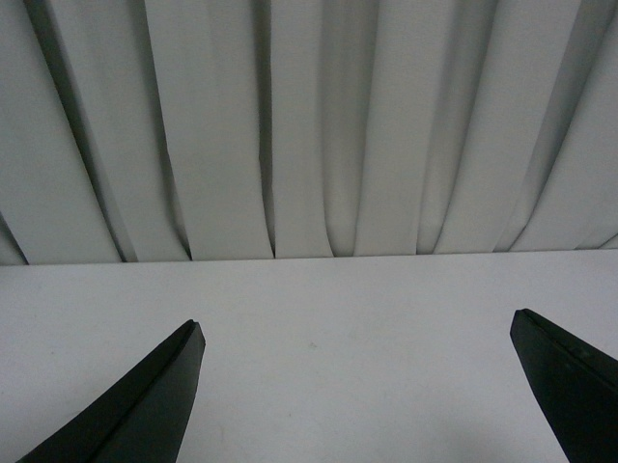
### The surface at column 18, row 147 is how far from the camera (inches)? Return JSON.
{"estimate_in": 18.5}

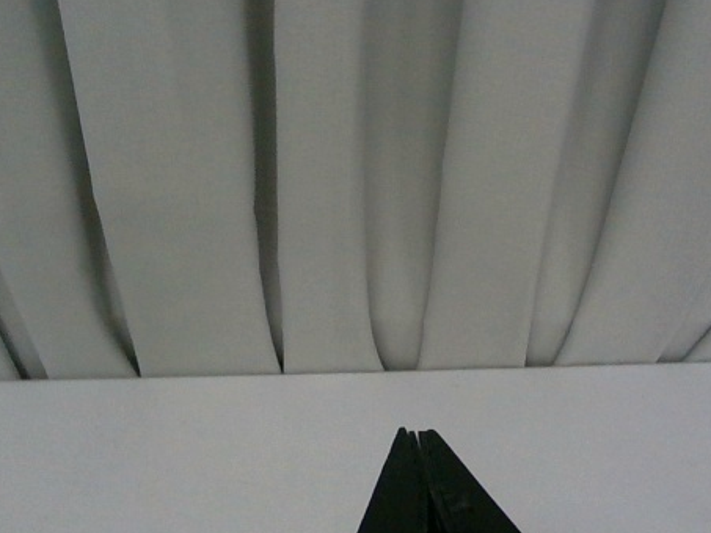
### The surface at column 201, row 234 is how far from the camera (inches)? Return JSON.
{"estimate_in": 18.0}

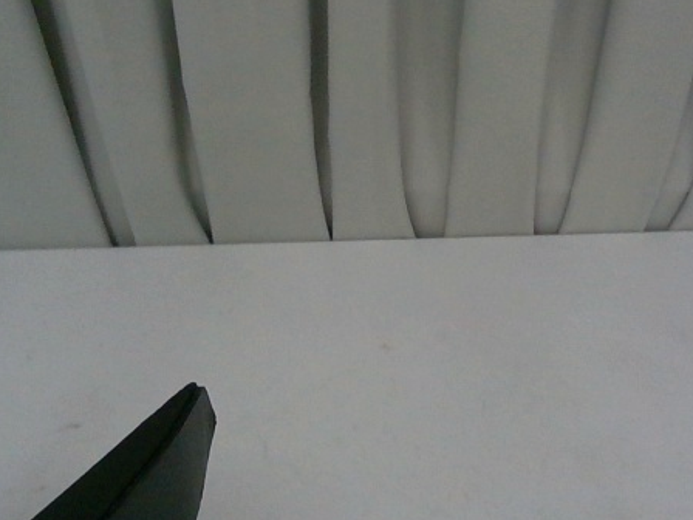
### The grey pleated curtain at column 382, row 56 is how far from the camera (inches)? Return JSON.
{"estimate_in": 18.6}

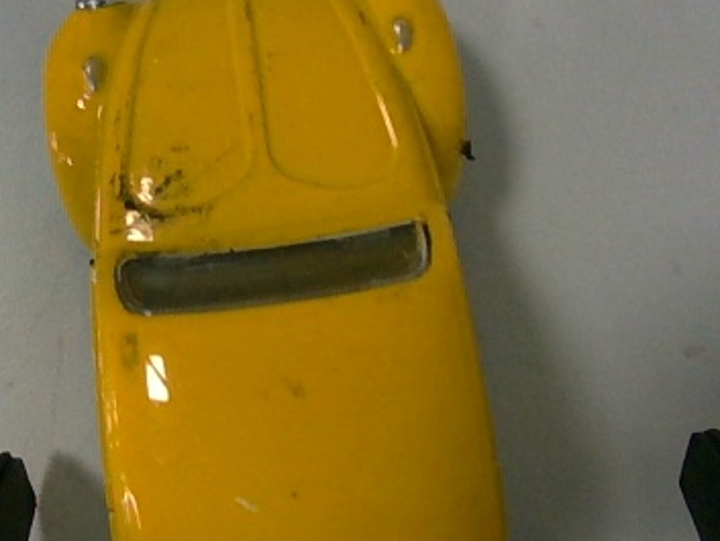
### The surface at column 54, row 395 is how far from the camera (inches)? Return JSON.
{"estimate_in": 4.2}

